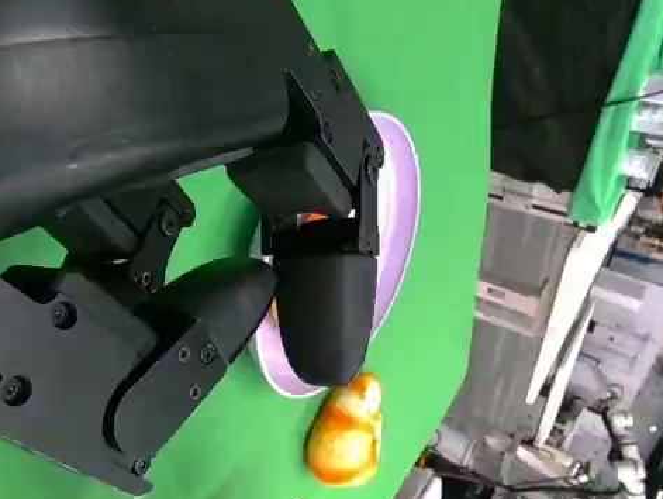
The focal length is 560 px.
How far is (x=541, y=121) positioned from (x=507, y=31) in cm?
17.3

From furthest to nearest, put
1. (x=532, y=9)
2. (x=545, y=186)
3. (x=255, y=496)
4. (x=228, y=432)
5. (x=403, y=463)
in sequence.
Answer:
(x=545, y=186) → (x=532, y=9) → (x=403, y=463) → (x=255, y=496) → (x=228, y=432)

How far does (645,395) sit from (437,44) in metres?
4.976

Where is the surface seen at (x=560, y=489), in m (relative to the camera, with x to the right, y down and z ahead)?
(0.881, 0.928, 2.117)

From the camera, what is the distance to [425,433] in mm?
813

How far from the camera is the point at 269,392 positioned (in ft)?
1.323

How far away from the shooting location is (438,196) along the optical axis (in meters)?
0.572

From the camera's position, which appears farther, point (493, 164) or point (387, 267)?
point (493, 164)

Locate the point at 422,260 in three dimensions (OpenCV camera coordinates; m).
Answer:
(0.095, 0.012, 0.587)

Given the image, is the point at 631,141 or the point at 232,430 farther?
the point at 631,141

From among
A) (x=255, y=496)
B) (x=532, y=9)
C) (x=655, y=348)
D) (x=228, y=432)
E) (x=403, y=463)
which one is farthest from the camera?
(x=655, y=348)

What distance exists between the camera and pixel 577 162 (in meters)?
1.047

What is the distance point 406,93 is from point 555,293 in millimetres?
1025

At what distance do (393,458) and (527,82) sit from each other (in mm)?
688

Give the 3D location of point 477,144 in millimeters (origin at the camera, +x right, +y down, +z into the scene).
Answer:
(160, -115, 628)

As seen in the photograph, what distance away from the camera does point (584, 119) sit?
995 millimetres

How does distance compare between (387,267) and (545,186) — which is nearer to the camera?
(387,267)

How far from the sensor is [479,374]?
1910 mm

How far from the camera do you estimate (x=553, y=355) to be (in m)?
1.637

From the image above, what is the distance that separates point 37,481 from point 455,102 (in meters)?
0.457

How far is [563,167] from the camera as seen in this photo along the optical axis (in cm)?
106.8

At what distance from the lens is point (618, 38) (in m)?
0.894

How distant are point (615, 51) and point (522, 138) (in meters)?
0.216
